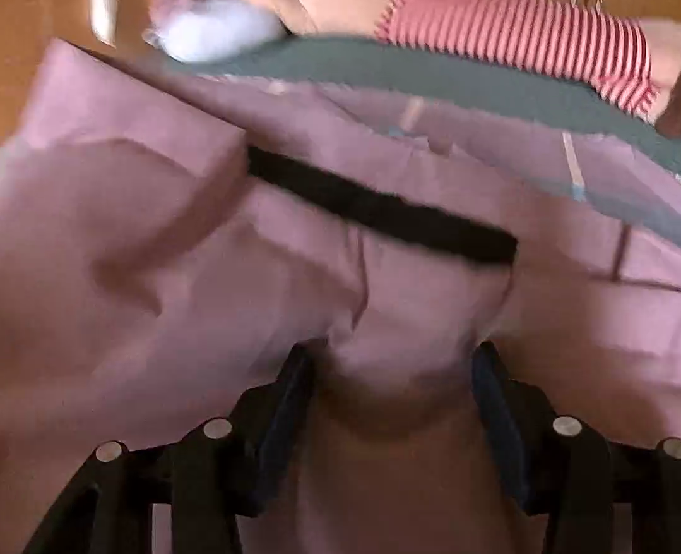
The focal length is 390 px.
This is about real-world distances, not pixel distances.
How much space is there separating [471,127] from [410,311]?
0.369 meters

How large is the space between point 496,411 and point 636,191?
38.4cm

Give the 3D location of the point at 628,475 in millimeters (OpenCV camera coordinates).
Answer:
(55, 42, 54)

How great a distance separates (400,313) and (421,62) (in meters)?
0.603

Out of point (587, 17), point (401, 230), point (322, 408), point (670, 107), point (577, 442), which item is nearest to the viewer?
point (577, 442)

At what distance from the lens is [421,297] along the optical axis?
12.9cm

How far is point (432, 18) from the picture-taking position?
1.894ft

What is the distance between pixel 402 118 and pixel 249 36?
0.383 meters

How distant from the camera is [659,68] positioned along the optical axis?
42.3cm

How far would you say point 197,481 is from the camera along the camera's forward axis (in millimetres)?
62

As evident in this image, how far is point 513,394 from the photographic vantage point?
0.083 m

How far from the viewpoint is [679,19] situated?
47.0 centimetres

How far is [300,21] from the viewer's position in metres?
0.645

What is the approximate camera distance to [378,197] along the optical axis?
0.154 meters

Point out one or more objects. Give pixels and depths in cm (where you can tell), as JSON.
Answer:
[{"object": "mauve garment", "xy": [145, 299]}, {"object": "stuffed toy", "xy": [524, 26], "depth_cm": 52.9}]

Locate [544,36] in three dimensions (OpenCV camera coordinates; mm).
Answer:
(351, -429, 520)

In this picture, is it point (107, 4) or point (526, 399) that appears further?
point (107, 4)

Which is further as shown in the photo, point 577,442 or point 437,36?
point 437,36
